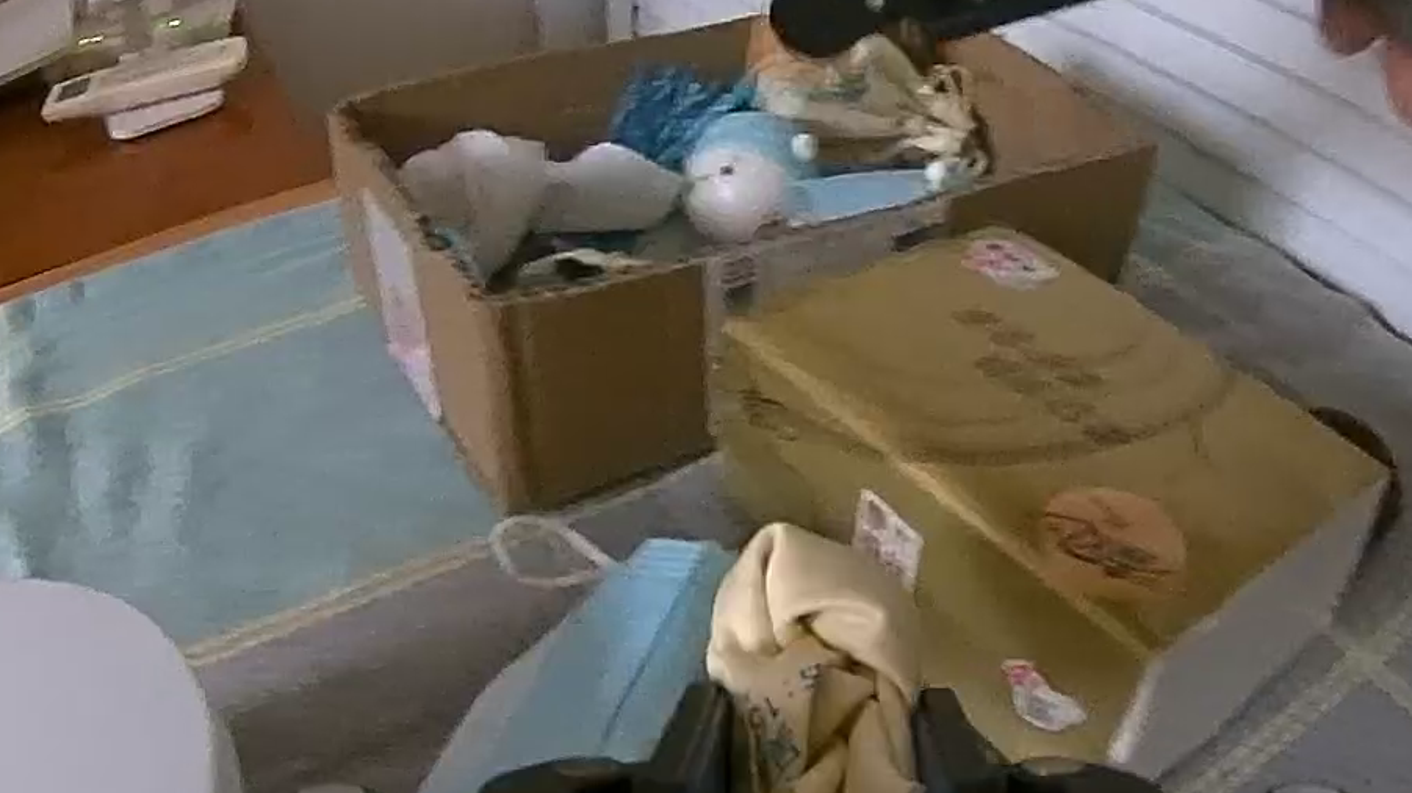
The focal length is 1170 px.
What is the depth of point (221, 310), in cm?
36.7
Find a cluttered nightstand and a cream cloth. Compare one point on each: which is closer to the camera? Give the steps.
Cluttered nightstand: at (39, 202), depth: about 53.8 cm
Cream cloth: at (814, 654), depth: about 14.9 cm
Compare the depths: 14.9 < 53.8
Answer: cream cloth
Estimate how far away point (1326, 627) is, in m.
0.289
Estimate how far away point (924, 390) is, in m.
0.256
